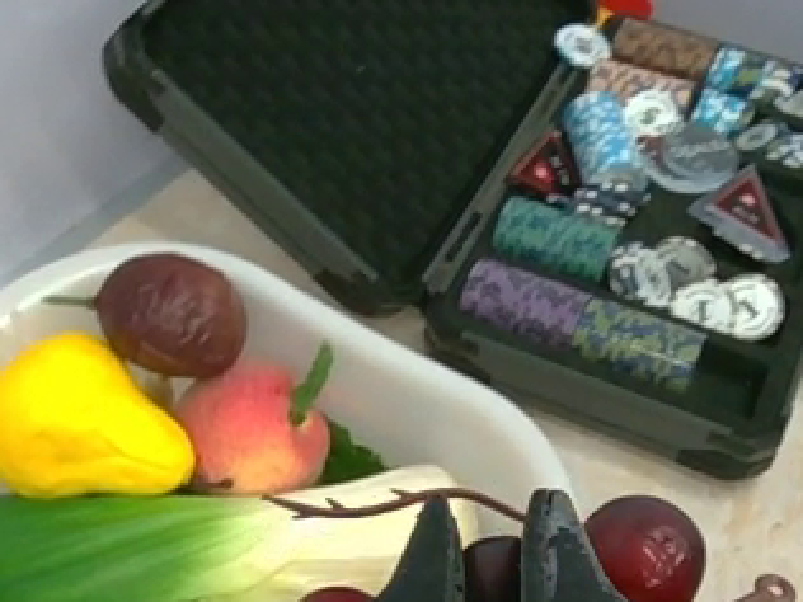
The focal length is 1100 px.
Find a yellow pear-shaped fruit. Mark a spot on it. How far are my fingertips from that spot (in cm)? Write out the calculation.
Where the fingertips would meet: at (505, 519), depth ~ 14.9 cm
Yellow pear-shaped fruit: at (80, 438), depth ~ 45.5 cm
Ahead = object depth - fingertip depth = 45.5 - 14.9 = 30.6 cm
Right of the fingertips ~ -17.7 cm
Down from the fingertips ~ 0.6 cm
Distance = sqrt(ahead**2 + right**2 + down**2) = sqrt(30.6**2 + (-17.7)**2 + 0.6**2) = 35.4 cm
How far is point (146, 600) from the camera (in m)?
0.441
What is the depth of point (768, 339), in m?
0.637
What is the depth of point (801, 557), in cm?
60.0
